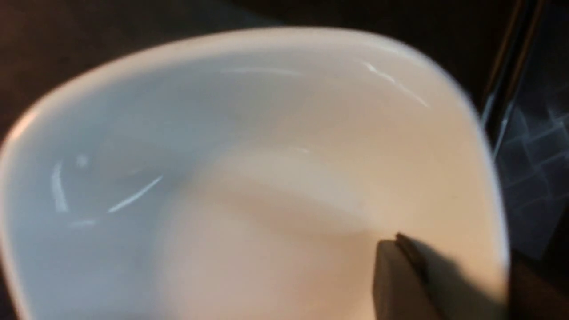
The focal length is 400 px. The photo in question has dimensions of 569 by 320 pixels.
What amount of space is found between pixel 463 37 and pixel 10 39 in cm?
13.3

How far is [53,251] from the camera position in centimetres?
12.5

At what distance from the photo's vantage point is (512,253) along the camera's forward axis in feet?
0.329

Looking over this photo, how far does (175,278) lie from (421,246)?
76mm

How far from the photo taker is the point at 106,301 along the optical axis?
13.2 cm

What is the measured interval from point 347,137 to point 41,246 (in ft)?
0.321

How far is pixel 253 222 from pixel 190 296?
32 millimetres

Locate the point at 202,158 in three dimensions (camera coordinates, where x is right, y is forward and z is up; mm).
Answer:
(-27, 121, 3)

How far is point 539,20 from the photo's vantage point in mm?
118

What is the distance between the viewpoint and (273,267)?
0.422 ft

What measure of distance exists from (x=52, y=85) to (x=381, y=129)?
0.098 meters

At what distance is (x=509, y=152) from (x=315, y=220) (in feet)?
0.211

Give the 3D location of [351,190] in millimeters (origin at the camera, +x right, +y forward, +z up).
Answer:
(18, 123, -7)

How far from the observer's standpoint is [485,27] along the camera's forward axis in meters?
0.119

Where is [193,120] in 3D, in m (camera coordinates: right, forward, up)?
(-0.028, 0.115, 0.013)

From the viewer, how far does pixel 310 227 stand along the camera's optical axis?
4.96 inches

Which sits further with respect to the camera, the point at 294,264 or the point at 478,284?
the point at 294,264

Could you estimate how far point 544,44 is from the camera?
0.120m

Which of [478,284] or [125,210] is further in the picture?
[125,210]

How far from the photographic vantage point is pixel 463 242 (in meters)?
0.104
